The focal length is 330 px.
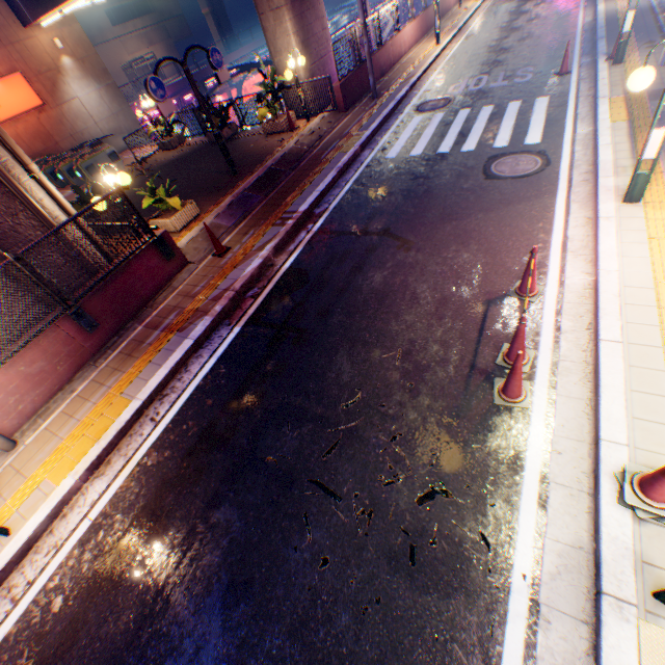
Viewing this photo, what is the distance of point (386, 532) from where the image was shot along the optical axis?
3.60 m

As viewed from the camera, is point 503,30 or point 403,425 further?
point 503,30

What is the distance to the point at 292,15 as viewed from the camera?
40.4 ft

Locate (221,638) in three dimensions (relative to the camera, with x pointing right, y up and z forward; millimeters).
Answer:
(-1120, -3097, 3365)

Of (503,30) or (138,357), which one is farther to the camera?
(503,30)

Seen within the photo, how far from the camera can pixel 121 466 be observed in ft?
16.8

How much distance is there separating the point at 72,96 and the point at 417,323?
27479 mm

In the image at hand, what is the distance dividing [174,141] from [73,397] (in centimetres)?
1512

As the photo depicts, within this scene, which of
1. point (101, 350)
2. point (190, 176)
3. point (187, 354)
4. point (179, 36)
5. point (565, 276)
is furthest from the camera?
point (179, 36)

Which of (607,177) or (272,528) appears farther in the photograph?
(607,177)

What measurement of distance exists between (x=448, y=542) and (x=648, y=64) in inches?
522

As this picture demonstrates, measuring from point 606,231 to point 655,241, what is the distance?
63 centimetres

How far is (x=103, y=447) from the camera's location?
519 cm

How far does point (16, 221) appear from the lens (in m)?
6.58

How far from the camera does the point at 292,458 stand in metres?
4.45

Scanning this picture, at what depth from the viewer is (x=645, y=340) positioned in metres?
4.02

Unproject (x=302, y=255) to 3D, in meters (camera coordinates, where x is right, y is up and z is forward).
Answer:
(-0.69, 1.80, 7.75)

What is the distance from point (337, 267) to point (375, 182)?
12.1 ft

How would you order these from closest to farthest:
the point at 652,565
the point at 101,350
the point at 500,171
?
1. the point at 652,565
2. the point at 101,350
3. the point at 500,171

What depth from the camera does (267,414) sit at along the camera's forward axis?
504 cm

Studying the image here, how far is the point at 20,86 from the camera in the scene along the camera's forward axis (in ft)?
60.7

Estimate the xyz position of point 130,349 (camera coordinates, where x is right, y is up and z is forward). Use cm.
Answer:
(-409, -35, 672)

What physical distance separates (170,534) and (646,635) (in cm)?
474
